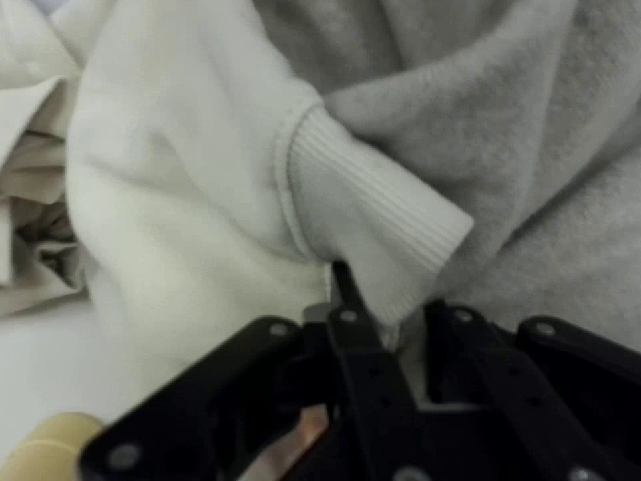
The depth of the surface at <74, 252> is 0.367 m.
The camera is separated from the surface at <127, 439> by 0.083 m.
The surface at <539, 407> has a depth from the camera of 0.089 m.
